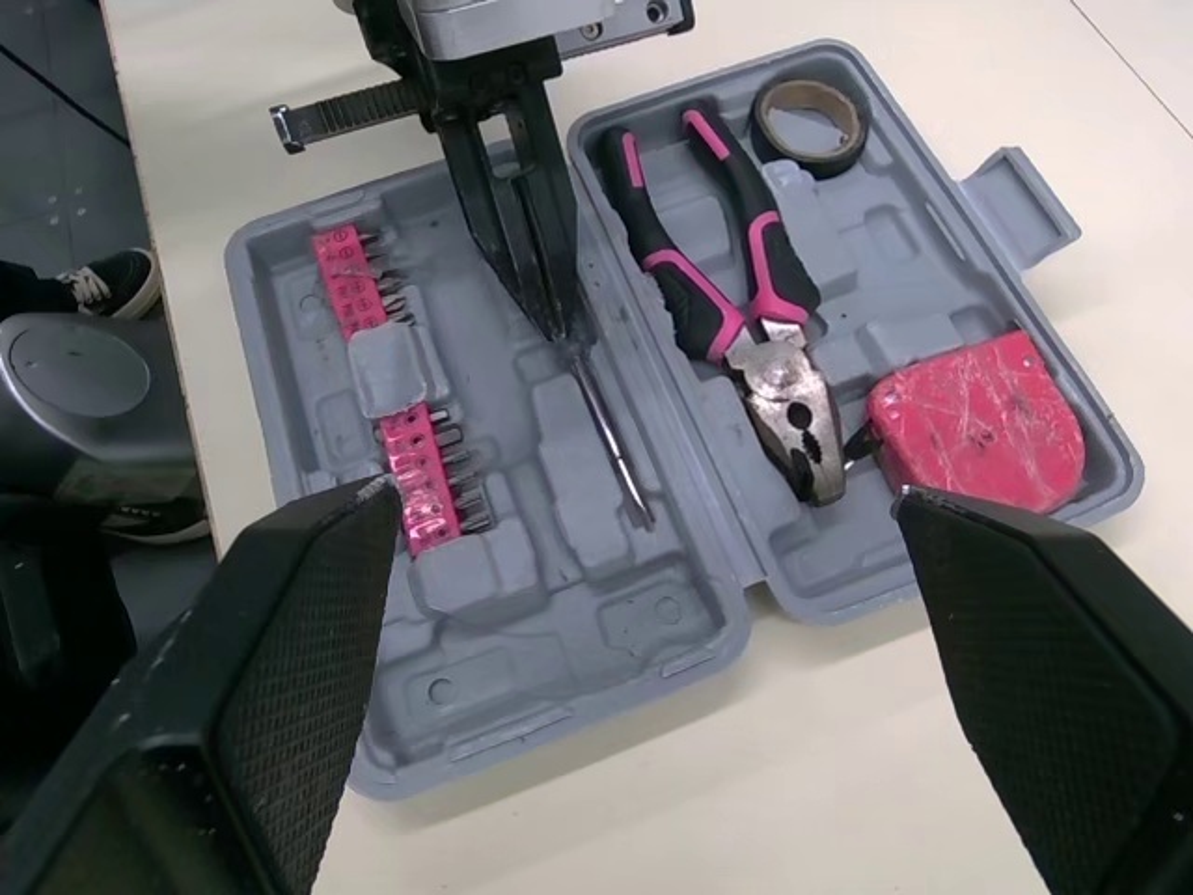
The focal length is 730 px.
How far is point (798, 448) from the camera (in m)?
0.218
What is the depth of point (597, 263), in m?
0.239
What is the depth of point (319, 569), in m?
0.072
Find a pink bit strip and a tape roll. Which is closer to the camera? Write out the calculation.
Pink bit strip: pixel (407, 433), depth: about 22.4 cm
Tape roll: pixel (789, 94), depth: about 27.1 cm
Compare the depths: 22.4 < 27.1
Closer to the camera: pink bit strip
